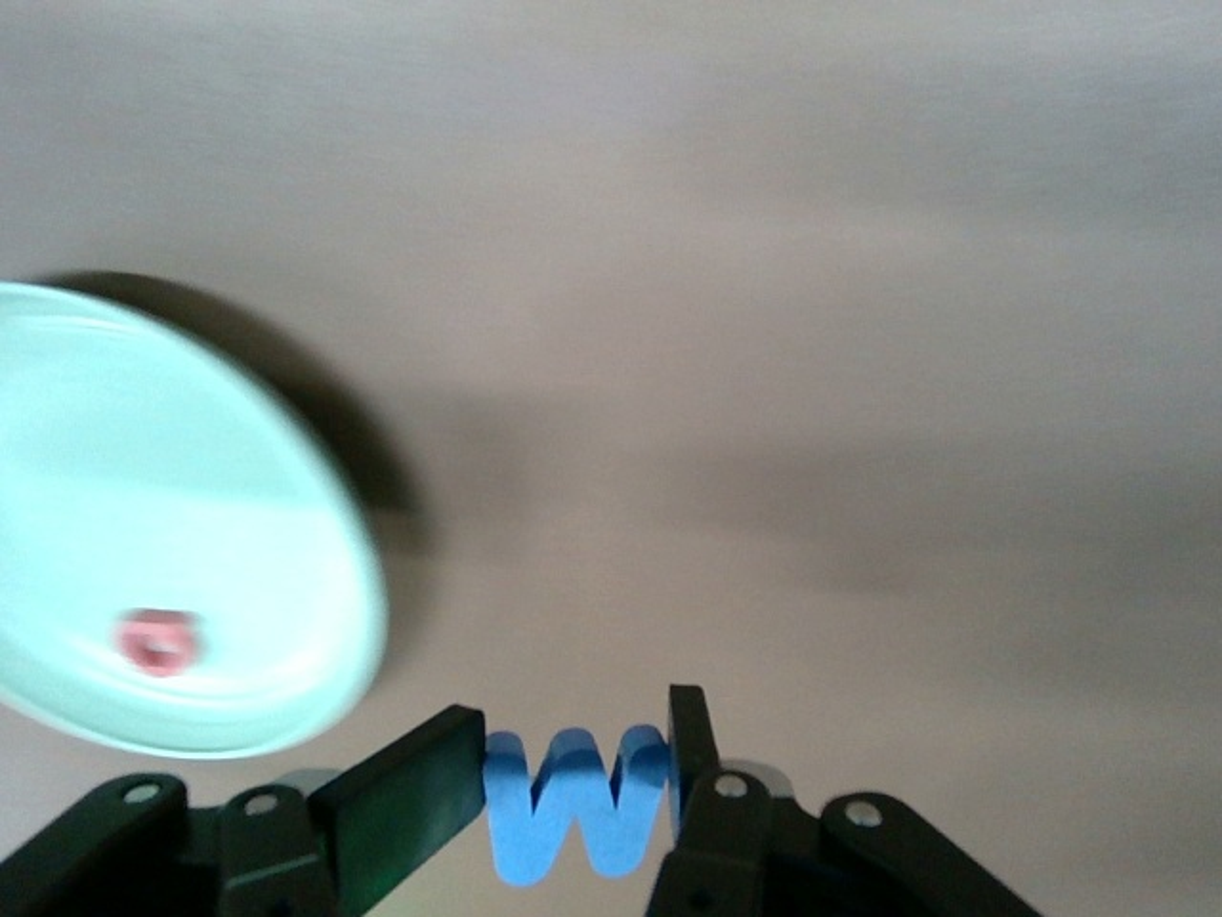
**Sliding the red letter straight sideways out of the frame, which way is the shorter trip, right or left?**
Left

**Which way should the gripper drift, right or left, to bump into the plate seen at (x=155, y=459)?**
Left

